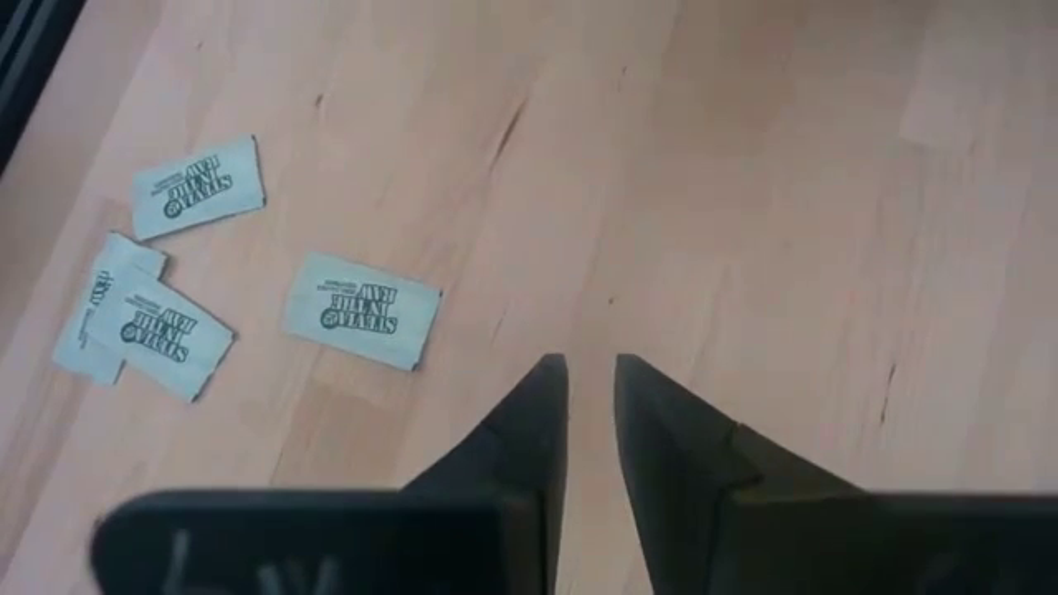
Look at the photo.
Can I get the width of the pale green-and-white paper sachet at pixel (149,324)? about 1.4 in
